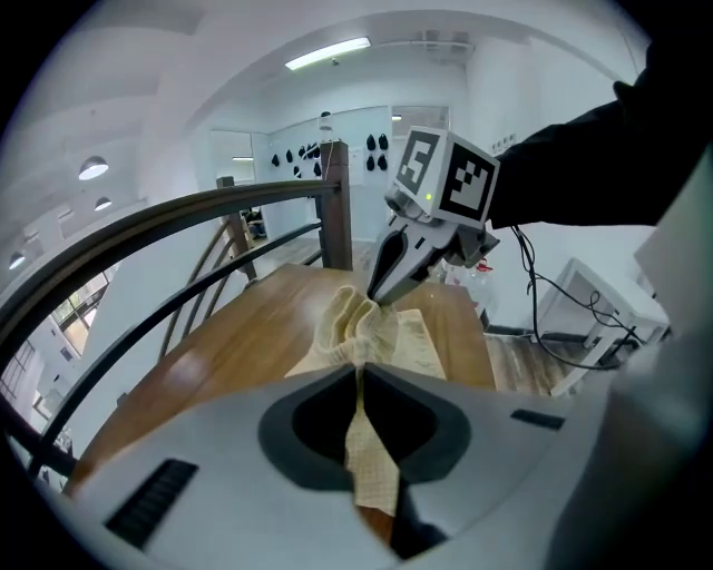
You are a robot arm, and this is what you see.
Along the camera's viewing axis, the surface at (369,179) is 2.517 meters out.
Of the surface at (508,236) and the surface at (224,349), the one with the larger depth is the surface at (508,236).
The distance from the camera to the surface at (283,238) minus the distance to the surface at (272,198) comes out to 0.124 meters.
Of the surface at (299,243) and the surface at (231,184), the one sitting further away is the surface at (299,243).
